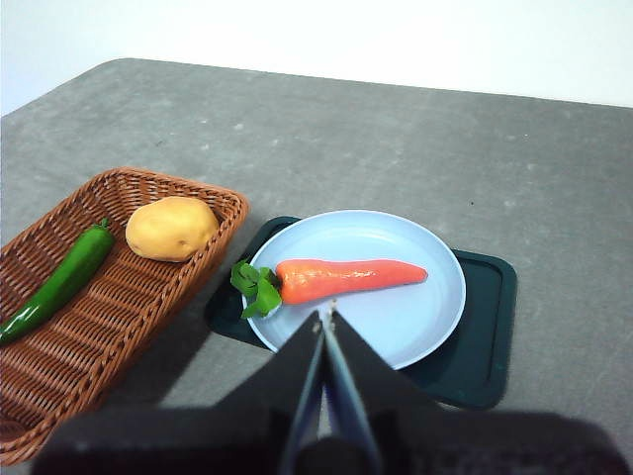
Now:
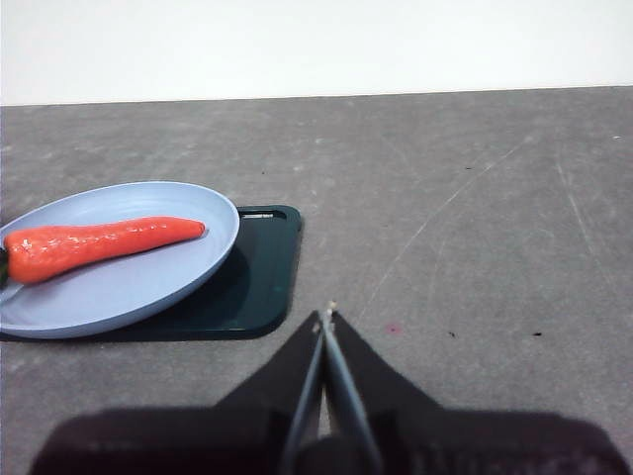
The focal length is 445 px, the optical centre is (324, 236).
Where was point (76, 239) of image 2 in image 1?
[331, 274]
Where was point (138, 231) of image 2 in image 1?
[377, 273]
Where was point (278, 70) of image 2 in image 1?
[493, 66]
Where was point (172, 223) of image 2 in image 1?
[404, 269]
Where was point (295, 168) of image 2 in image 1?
[506, 203]
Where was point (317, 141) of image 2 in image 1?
[530, 167]
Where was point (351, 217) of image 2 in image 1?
[568, 285]
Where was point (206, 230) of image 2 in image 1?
[428, 276]
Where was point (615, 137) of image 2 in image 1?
out of view
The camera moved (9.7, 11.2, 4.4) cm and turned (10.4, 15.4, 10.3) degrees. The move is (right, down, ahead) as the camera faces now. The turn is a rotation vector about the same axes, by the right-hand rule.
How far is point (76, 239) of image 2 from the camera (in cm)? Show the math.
Match in image 1: (331, 274)
Lens distortion: small
With the camera's turn undone = (331, 274) rotated by (-10.4, -15.4, -10.3) degrees = (222, 369)
Disparity in x = 222 - 76 = 146 px
Pixels from centre = 222 - 324 = -102 px
Depth = (focal length · move right - pixels from centre · move ahead) / disparity = (445 · 9.7 - (-102) · 4.4) / 146 = (4316.5 - (-448.8)) / 146 = 4765.3 / 146 = 32.6 cm
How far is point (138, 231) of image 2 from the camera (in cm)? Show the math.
Match in image 1: (377, 273)
Lens distortion: small
With the camera's turn undone = (377, 273) rotated by (-10.4, -15.4, -10.3) degrees = (270, 357)
Disparity in x = 270 - 138 = 132 px
Pixels from centre = 270 - 324 = -54 px
Depth = (focal length · move right - pixels from centre · move ahead) / disparity = (445 · 9.7 - (-54) · 4.4) / 132 = (4316.5 - (-237.6)) / 132 = 4554.1 / 132 = 34.5 cm
